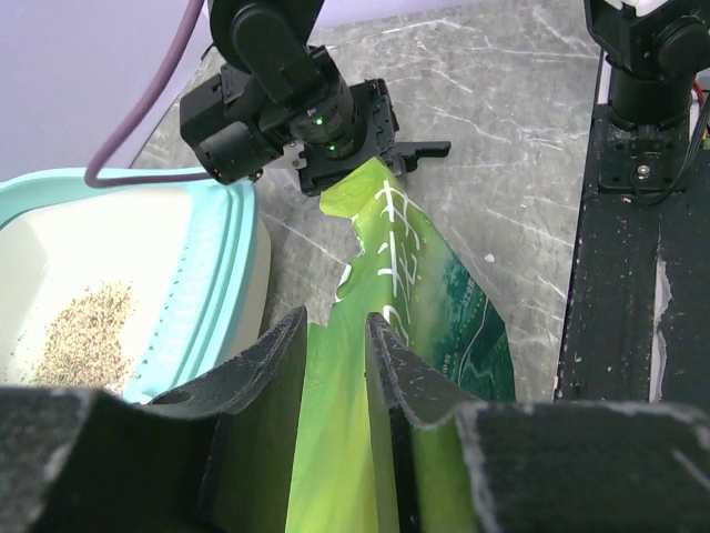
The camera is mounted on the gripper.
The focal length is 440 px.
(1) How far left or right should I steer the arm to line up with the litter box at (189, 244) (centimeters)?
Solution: left by 16.4
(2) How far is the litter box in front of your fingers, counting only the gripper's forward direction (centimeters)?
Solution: 21.6
